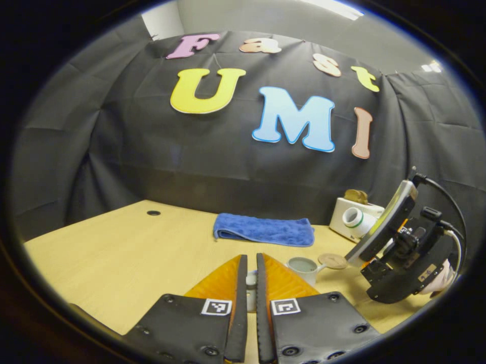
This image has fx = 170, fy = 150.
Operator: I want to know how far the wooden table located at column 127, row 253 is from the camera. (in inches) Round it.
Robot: I'd estimate 11 inches.
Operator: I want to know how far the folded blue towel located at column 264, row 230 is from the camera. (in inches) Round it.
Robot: I'd estimate 21 inches.
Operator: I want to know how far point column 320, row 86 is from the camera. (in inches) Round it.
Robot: I'd estimate 28 inches.
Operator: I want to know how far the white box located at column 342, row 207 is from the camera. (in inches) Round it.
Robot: I'd estimate 25 inches.
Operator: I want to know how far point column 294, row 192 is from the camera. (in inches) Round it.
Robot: I'd estimate 28 inches.
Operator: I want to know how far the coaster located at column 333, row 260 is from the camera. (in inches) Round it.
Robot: I'd estimate 15 inches.
